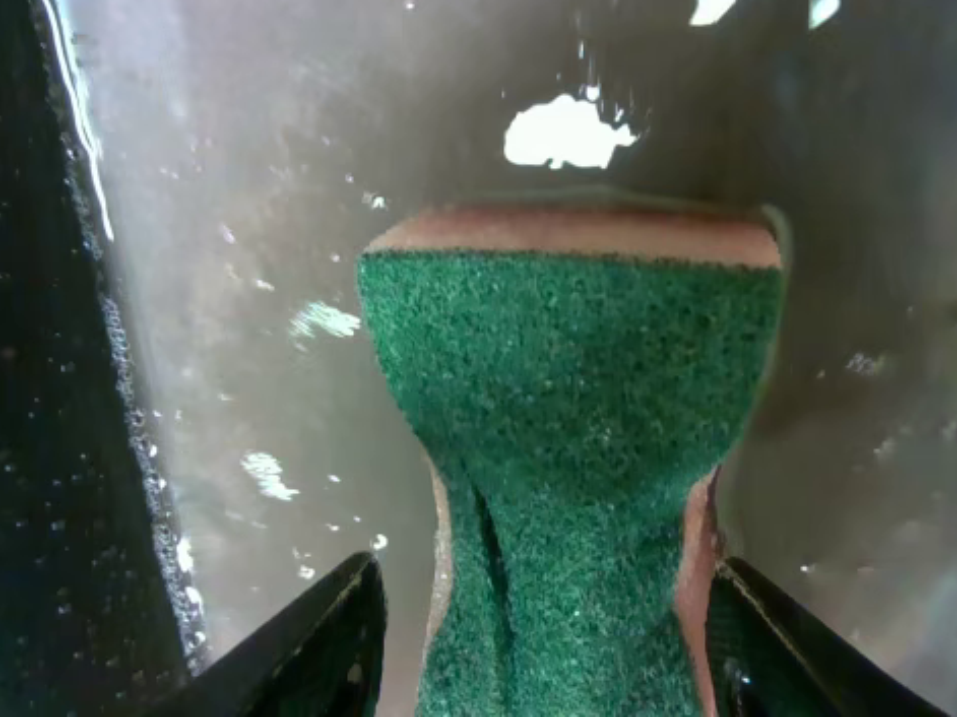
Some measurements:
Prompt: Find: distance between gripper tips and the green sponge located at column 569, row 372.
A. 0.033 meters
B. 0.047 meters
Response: A. 0.033 meters

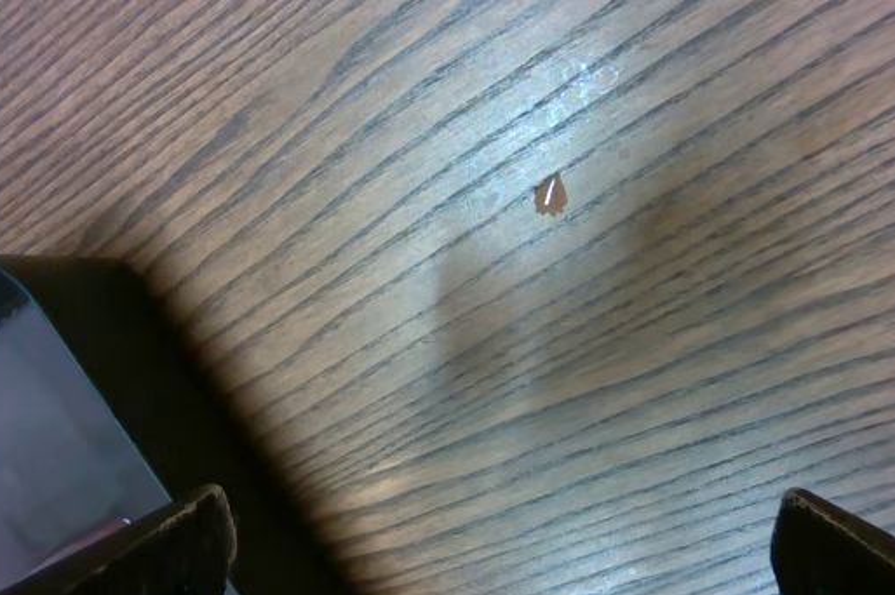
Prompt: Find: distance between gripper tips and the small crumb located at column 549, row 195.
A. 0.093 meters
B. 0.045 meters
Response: A. 0.093 meters

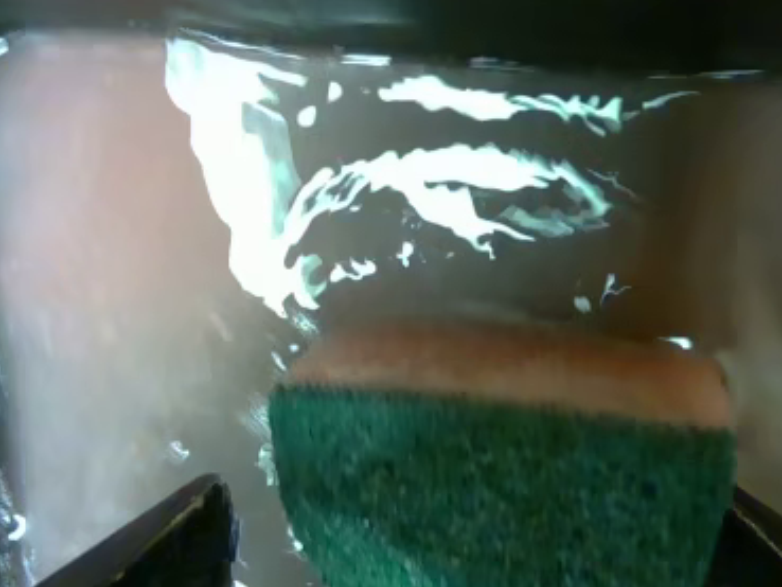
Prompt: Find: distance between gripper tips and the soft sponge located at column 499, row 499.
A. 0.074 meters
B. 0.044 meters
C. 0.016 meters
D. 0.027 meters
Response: C. 0.016 meters

